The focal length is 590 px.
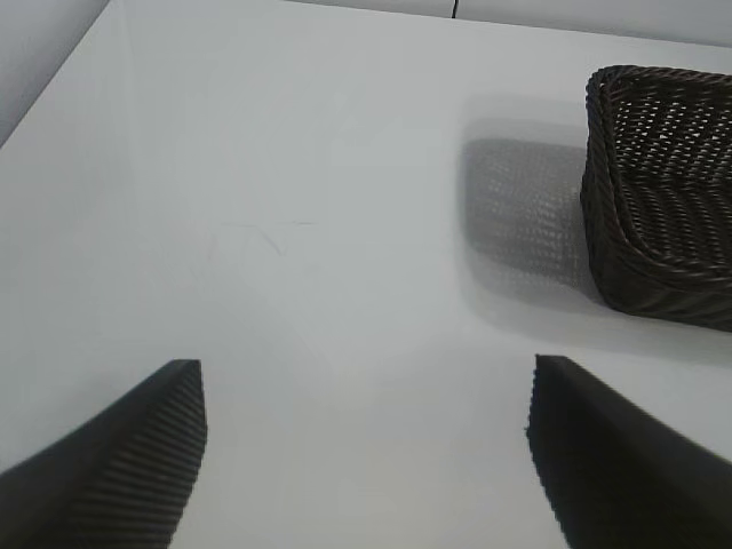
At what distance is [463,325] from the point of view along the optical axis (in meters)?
0.41

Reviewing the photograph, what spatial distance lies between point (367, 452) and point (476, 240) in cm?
19.1

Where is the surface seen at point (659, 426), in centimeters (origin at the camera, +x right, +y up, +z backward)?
(4.5, -2.6, -9.3)

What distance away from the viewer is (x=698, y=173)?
497 mm

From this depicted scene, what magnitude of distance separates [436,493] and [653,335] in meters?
0.20

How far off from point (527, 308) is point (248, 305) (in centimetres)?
19.8

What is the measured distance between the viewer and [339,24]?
2.105 ft

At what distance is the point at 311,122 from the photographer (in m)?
0.54

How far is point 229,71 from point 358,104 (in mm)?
131

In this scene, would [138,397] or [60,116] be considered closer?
[138,397]

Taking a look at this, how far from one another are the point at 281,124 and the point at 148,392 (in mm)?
459

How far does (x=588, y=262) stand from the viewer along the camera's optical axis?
45.9 cm

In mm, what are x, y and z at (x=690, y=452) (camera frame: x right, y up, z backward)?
(45, -27, -84)

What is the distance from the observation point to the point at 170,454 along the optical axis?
0.336 ft

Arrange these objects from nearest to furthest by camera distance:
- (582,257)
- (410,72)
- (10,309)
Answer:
(10,309) → (582,257) → (410,72)

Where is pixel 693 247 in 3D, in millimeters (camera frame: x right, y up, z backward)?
(246, 10, -457)

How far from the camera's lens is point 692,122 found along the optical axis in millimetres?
468

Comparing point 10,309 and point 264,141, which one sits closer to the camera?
point 10,309

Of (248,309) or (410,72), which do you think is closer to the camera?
(248,309)

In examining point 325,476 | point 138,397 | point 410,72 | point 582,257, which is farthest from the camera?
point 410,72

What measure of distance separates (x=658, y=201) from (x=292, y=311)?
1.026 feet

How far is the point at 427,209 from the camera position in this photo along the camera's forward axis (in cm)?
48.1

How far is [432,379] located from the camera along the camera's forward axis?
0.38 metres
